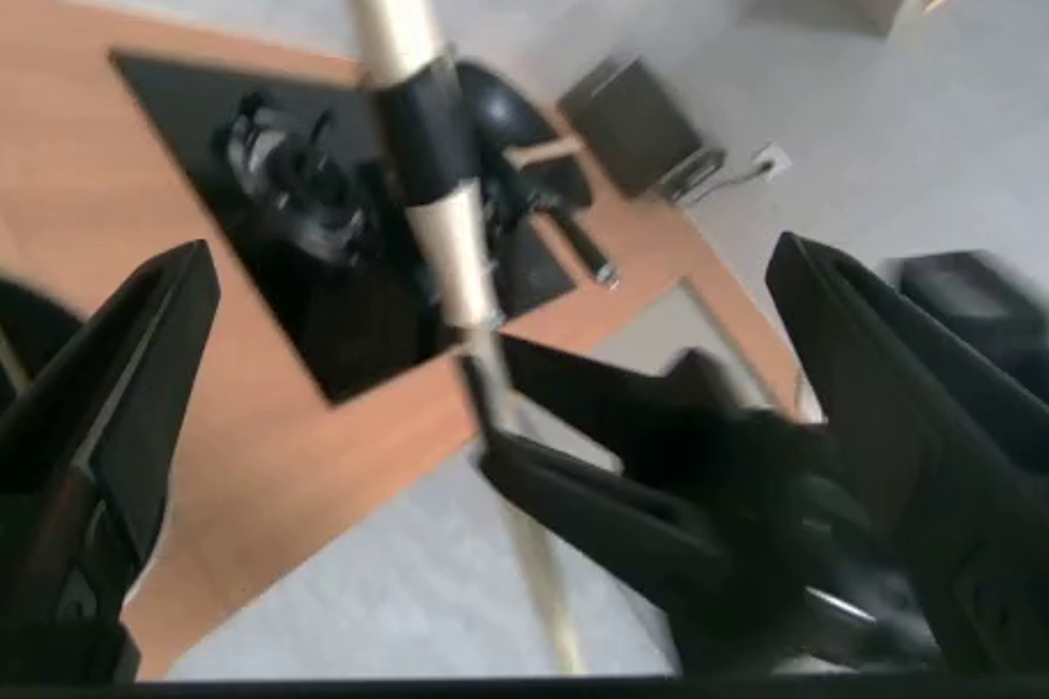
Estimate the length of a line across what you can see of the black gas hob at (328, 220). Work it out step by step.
Real size ≈ 39.5 cm
Opposite edges: (233, 72), (419, 362)
Apparent size = √((419 − 233)² + (362 − 72)²) = 345 px
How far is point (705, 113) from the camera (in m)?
2.06
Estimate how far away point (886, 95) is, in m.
1.88
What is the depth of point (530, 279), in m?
1.10
